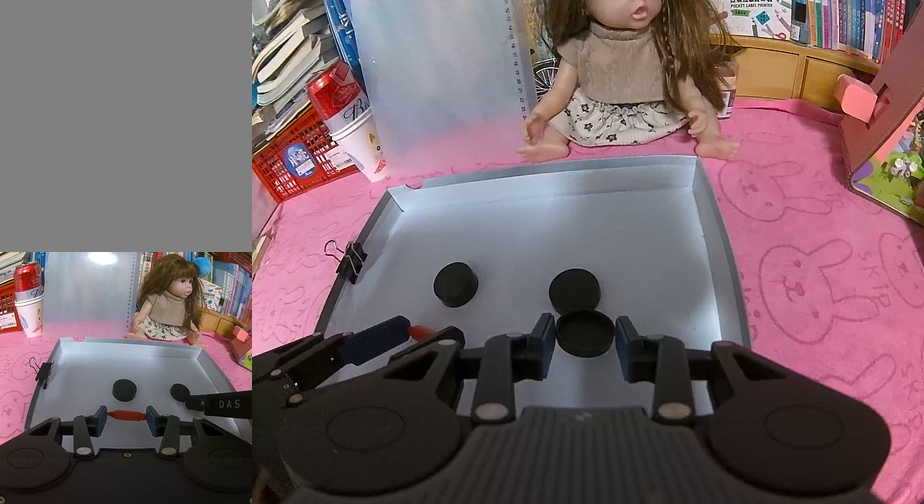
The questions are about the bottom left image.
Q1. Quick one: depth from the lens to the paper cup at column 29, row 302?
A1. 23 centimetres

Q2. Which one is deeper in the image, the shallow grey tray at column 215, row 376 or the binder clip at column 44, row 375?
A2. the shallow grey tray

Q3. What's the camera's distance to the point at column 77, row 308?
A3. 29 centimetres

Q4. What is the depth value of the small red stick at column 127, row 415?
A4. 17 centimetres

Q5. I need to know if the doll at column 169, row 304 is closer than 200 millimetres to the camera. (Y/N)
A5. N

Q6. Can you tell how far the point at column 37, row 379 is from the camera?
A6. 16 centimetres

